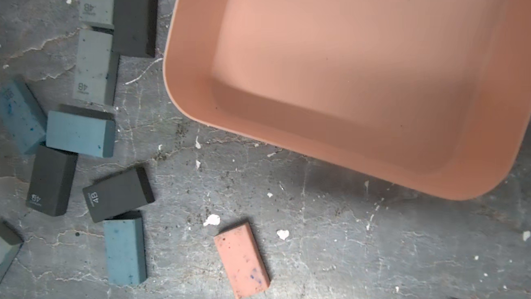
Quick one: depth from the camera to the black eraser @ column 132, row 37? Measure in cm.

18.2 centimeters

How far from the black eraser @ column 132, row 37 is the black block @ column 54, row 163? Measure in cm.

10.0 centimeters

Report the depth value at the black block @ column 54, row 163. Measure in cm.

19.4 centimeters

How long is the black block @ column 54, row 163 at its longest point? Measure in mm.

44 millimeters

